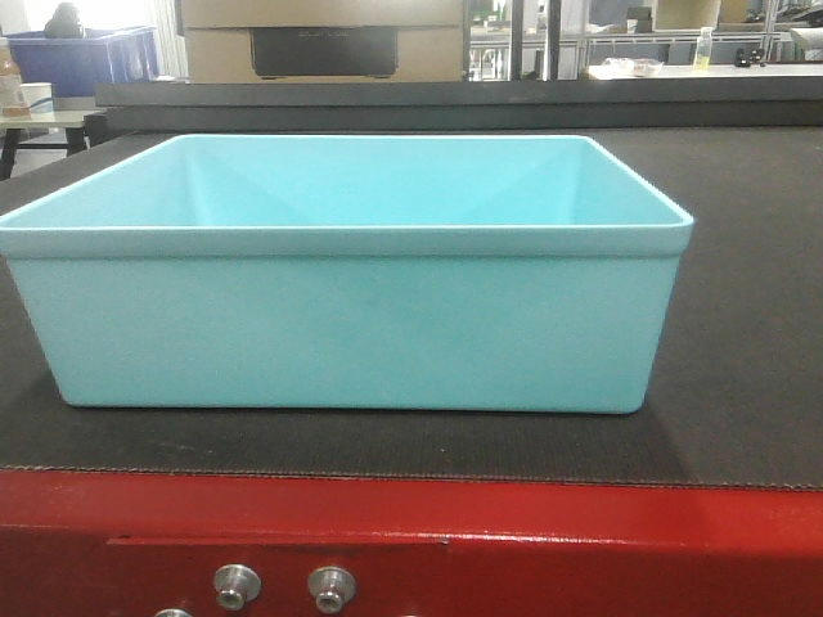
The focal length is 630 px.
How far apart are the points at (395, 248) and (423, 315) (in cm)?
3.7
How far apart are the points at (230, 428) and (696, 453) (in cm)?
22.2
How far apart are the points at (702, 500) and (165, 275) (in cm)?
25.7
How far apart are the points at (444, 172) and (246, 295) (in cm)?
24.8
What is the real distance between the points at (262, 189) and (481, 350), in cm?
28.0
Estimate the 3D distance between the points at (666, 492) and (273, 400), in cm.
18.9
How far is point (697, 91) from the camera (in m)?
1.036
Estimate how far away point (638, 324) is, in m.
0.292
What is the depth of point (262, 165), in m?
0.504
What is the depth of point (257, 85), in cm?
110.5
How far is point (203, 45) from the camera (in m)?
1.096
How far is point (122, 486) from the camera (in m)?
0.281
